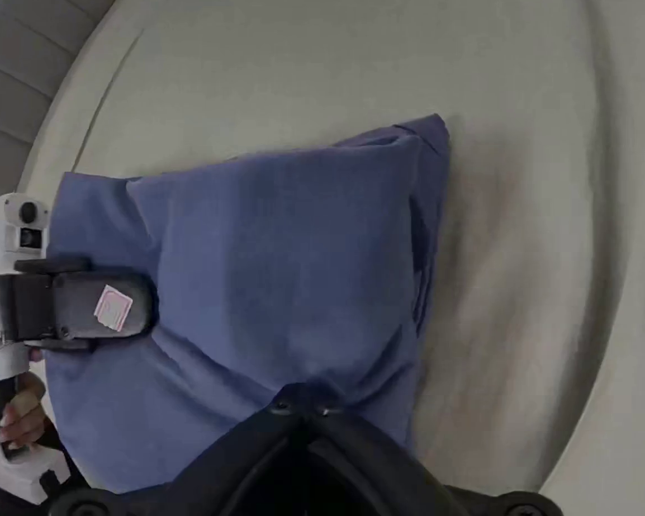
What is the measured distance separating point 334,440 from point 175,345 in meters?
0.112

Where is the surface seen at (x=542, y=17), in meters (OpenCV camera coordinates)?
(0.117, -0.124, 0.107)

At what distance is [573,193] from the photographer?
0.312 feet

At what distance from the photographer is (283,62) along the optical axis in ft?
0.563

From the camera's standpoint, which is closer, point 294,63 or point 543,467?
point 543,467

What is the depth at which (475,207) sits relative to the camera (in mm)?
112

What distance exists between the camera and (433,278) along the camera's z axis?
114mm

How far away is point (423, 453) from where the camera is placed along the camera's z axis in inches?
4.03

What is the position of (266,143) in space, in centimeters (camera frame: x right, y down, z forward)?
(-3.0, -6.1, 16.2)

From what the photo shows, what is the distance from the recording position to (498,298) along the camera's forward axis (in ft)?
0.337

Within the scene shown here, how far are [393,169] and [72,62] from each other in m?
1.051

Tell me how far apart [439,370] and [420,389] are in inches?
0.41

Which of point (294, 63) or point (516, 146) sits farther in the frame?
point (294, 63)

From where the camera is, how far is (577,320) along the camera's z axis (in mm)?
87

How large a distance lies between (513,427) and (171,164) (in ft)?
0.781

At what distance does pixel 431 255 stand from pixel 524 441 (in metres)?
0.079

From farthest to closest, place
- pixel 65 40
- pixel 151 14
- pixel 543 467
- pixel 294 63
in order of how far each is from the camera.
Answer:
pixel 65 40
pixel 151 14
pixel 294 63
pixel 543 467

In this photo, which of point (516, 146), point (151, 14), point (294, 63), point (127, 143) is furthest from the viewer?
point (151, 14)

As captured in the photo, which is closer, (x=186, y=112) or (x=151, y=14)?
(x=186, y=112)

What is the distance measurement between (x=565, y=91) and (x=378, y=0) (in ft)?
0.406

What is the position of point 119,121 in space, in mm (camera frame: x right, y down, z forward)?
(-205, -139, 259)

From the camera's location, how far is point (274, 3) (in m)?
0.194

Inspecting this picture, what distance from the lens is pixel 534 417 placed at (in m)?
0.087
